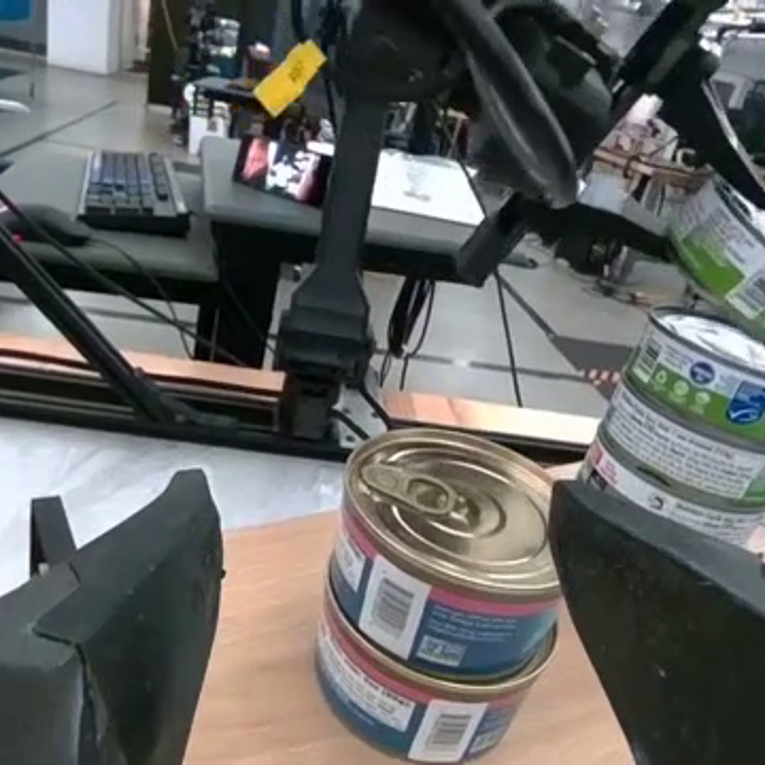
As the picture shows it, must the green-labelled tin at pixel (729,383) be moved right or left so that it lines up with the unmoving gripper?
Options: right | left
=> left
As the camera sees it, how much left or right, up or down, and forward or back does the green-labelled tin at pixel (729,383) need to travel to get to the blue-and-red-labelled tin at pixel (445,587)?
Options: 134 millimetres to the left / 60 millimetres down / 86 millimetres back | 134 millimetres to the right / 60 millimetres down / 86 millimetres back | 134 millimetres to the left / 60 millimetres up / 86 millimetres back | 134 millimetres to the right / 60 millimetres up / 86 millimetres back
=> 134 millimetres to the left / 60 millimetres down / 86 millimetres back
